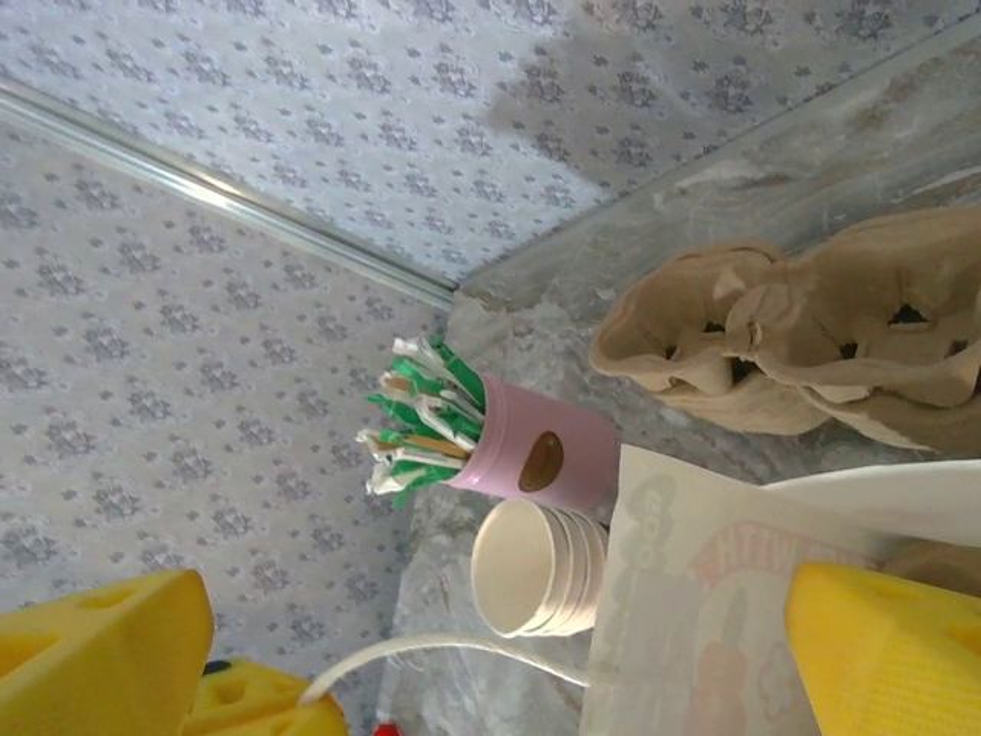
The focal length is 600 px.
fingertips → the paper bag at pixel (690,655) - 162 mm
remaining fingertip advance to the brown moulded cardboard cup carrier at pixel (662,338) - 297 mm
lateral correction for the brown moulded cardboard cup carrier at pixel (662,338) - right
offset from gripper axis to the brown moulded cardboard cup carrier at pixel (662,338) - 113 mm right and 79 mm down
